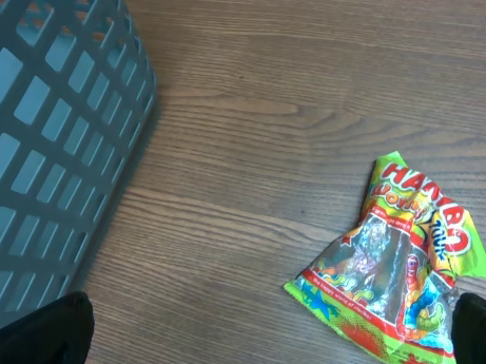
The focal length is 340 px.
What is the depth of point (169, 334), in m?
0.30
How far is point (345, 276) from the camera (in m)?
0.27
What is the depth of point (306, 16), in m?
0.40
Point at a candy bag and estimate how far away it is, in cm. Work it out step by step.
Position in the image: (375, 286)
Endpoints: (360, 345), (461, 208)
Size in pixels = √((461 − 360)² + (345 − 208)²) = 170 px
True size ≈ 13.4 cm
Depth = focal length × true size ÷ size in pixels = 340 × 13.4 ÷ 170 = 26.8 cm
